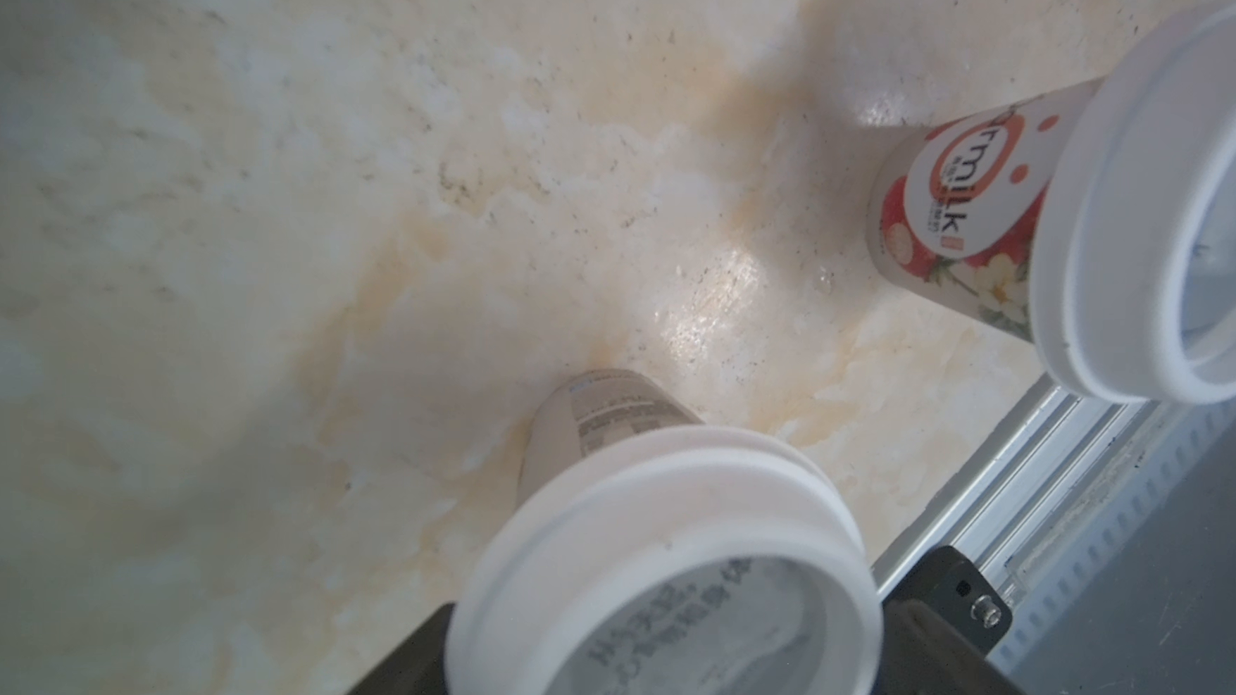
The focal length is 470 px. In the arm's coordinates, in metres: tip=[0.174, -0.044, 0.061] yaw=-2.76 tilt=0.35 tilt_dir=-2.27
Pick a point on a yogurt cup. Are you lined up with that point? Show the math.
Yogurt cup: at (1110, 216)
Spot straight below the gripper: (613, 472)
Offset right in the image: about 0.073 m
Offset up in the image: about 0.072 m
Image right, in the arm's axes = (cos(yaw), sin(yaw)) = (cos(-2.76), sin(-2.76)) = (-0.928, -0.372)
Image up, in the arm's axes = (-sin(yaw), cos(yaw)) = (0.372, -0.928)
Move = offset right * image right + offset up * image up = 0.073 * (-0.928, -0.372) + 0.072 * (0.372, -0.928) = (-0.041, -0.094) m
Target = tip + move = (0.174, -0.044) + (-0.041, -0.094) = (0.133, -0.138) m
Length of the move = sqrt((-0.041)^2 + (-0.094)^2) = 0.103 m
Lined up (within 0.02 m)? 0.103 >= 0.02, so no
